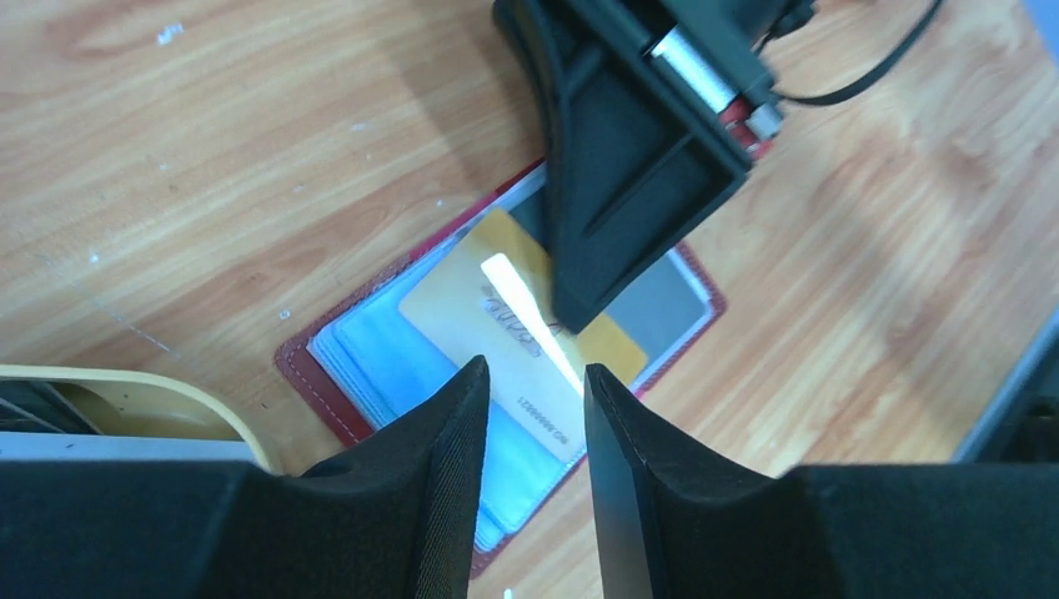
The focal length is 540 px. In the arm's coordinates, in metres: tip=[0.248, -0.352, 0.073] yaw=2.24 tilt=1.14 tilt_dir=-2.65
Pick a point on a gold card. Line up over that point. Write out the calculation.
Gold card: pixel (453, 306)
Spot straight below the gripper: (480, 387)
Error right in the image ≈ -0.015 m
Error up in the image ≈ 0.027 m
Image right, in the arm's axes = (cos(yaw), sin(yaw)) = (cos(2.24), sin(2.24)) = (-0.620, 0.784)
Image up, in the arm's axes = (-sin(yaw), cos(yaw)) = (-0.784, -0.620)
Move = error right × image right + error up × image up = -0.015 × (-0.620, 0.784) + 0.027 × (-0.784, -0.620) = (-0.012, -0.029) m
New position = tip + move = (0.248, -0.352) + (-0.012, -0.029) = (0.236, -0.381) m
Distance to move = √((-0.012)² + (-0.029)²) = 0.031 m
Lined up before the move (within 0.02 m)? 0.031 ≥ 0.02, so no
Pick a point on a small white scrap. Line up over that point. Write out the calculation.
Small white scrap: pixel (174, 30)
Spot straight below the gripper: (480, 387)
Error right in the image ≈ -0.116 m
Error up in the image ≈ 0.115 m
Image right, in the arm's axes = (cos(yaw), sin(yaw)) = (cos(2.24), sin(2.24)) = (-0.620, 0.784)
Image up, in the arm's axes = (-sin(yaw), cos(yaw)) = (-0.784, -0.620)
Move = error right × image right + error up × image up = -0.116 × (-0.620, 0.784) + 0.115 × (-0.784, -0.620) = (-0.018, -0.162) m
New position = tip + move = (0.248, -0.352) + (-0.018, -0.162) = (0.230, -0.514) m
Distance to move = √((-0.018)² + (-0.162)²) = 0.163 m
Lined up before the move (within 0.02 m)? 0.163 ≥ 0.02, so no
